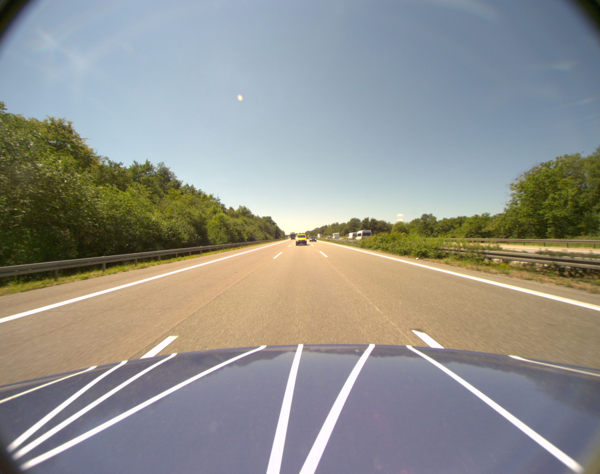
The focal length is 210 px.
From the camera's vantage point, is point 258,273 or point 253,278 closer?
point 253,278

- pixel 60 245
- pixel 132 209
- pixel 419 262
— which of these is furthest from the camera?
pixel 132 209

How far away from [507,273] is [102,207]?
79.5ft

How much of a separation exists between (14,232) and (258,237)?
54205 mm

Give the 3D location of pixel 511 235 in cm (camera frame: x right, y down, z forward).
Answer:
(3613, -58, 3616)

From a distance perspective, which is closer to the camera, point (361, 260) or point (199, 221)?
point (361, 260)

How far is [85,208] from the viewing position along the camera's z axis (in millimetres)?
13719

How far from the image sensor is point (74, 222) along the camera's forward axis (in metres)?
14.8

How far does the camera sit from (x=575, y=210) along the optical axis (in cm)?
3004

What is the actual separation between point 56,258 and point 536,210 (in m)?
50.5

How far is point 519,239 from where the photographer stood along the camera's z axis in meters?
29.8

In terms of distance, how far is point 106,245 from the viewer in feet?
56.5

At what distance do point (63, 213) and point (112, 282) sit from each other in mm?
12277

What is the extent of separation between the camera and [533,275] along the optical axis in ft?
25.2

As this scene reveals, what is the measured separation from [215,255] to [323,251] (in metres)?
10.6

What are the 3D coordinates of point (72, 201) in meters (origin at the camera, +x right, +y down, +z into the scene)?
(-15.10, -2.53, 13.92)

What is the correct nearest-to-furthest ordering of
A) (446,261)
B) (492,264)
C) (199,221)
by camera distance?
(492,264) → (446,261) → (199,221)

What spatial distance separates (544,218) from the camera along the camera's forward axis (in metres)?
27.4

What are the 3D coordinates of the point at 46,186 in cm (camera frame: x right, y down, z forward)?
(-1379, -287, 1142)

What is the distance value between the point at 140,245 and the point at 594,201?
58.1 m

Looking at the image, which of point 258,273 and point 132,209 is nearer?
point 258,273

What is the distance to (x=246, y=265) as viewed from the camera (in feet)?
41.4

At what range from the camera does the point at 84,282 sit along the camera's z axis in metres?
8.41
